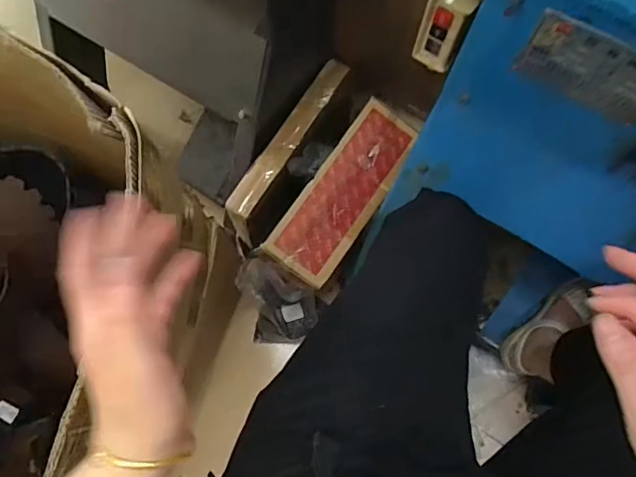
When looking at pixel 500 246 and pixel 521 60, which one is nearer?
pixel 521 60

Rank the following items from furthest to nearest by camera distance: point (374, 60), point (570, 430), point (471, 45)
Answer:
point (374, 60)
point (471, 45)
point (570, 430)

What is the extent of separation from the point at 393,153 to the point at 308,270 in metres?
0.248

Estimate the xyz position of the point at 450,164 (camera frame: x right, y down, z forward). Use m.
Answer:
(0.185, -0.103, 0.686)

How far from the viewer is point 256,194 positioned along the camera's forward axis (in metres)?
0.782

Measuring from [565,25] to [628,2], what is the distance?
0.052m

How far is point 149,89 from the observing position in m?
1.166

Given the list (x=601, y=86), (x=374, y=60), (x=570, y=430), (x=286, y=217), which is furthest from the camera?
(x=374, y=60)

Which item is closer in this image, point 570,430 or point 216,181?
point 570,430

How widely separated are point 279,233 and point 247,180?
10.3 cm

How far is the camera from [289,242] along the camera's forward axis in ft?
2.588

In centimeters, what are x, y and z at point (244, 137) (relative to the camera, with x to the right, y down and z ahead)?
(-12.1, -16.6, 80.5)

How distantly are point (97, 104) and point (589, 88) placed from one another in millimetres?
479

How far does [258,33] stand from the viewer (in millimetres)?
679

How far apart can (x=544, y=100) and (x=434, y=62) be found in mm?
143

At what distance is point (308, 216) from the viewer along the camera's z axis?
2.619 ft

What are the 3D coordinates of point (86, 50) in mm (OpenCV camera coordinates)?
(-494, -401, 1047)

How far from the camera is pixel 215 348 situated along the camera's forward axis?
1.027 metres

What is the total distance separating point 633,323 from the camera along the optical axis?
0.893 ft

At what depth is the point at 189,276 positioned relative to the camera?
0.344 m

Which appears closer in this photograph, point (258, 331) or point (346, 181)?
point (346, 181)

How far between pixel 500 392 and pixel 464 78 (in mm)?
692

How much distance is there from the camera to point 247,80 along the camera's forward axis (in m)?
0.735
